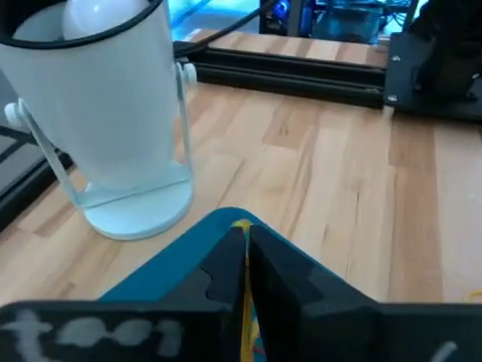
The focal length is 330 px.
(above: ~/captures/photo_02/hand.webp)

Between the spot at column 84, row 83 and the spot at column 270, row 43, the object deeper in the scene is the spot at column 270, row 43.
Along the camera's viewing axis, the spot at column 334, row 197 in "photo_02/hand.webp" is 12.1 inches out.
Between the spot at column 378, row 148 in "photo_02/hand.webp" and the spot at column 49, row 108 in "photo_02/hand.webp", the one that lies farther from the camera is the spot at column 378, row 148 in "photo_02/hand.webp".
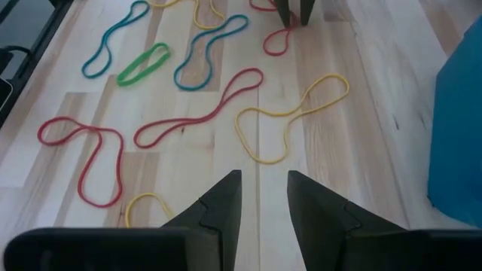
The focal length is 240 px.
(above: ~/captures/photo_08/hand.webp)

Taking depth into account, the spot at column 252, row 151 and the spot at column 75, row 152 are 7.0 inches apart.
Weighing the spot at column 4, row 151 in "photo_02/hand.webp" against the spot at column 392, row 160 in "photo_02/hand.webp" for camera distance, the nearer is the spot at column 392, row 160 in "photo_02/hand.webp".
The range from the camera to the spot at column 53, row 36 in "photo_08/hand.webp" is 12.9 inches.
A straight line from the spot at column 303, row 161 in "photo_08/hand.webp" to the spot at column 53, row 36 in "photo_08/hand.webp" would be 14.3 inches long.
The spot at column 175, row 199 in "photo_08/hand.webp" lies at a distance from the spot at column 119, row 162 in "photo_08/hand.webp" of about 2.7 inches.
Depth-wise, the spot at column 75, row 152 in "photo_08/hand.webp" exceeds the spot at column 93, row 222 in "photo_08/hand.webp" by 1.3 inches.
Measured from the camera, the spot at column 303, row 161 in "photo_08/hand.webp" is 9.0 inches away.
